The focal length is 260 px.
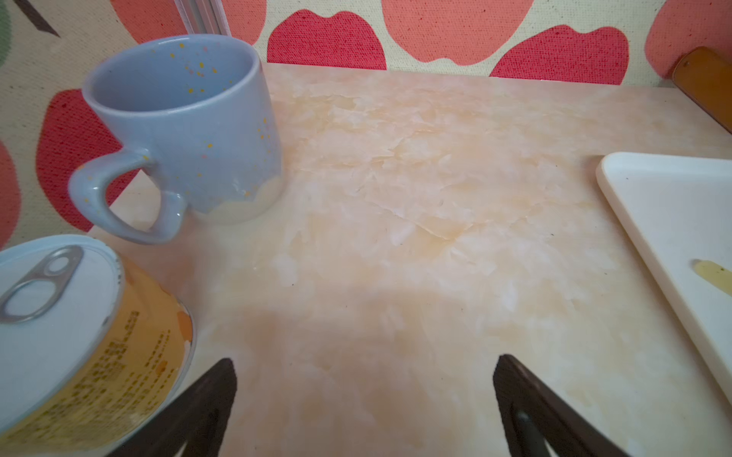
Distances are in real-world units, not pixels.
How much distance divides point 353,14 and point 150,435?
41.2cm

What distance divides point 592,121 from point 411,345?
0.32 metres

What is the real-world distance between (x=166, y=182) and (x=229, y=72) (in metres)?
0.08

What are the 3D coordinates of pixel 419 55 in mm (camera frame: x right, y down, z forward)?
(84, -225, 363)

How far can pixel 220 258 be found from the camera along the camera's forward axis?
0.601 feet

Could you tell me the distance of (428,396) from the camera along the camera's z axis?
0.14 m

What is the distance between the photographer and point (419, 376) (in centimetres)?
14.3

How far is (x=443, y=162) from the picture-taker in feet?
0.81

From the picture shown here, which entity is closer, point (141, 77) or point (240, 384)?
point (240, 384)

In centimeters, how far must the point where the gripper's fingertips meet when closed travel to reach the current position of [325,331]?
6.6

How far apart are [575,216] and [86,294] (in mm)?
310

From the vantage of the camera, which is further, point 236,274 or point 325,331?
point 236,274

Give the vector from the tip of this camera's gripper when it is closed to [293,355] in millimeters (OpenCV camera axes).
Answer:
(-39, 21, 53)

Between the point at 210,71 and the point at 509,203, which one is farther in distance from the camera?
the point at 509,203

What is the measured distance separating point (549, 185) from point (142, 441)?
0.29 meters

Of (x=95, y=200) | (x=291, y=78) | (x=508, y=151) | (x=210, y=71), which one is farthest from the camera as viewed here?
(x=291, y=78)

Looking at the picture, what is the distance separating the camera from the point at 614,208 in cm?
20.6

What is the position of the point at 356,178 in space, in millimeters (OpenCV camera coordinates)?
(-4, -39, 231)

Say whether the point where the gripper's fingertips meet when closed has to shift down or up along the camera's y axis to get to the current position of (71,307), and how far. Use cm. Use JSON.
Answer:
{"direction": "up", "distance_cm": 1.8}

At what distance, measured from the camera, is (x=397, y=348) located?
15.2cm

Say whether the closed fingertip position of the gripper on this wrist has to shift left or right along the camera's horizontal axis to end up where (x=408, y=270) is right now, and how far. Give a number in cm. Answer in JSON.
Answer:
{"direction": "right", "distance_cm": 3.3}

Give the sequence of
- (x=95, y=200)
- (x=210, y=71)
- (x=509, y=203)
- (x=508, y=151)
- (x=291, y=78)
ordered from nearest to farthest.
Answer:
(x=95, y=200)
(x=210, y=71)
(x=509, y=203)
(x=508, y=151)
(x=291, y=78)

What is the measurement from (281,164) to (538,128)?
27.3 cm

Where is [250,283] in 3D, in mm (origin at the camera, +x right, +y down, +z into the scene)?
(-75, 37, 173)

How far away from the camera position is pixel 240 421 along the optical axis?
0.13 meters

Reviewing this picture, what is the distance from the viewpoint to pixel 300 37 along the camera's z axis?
36.1cm

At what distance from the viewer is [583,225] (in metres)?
0.20
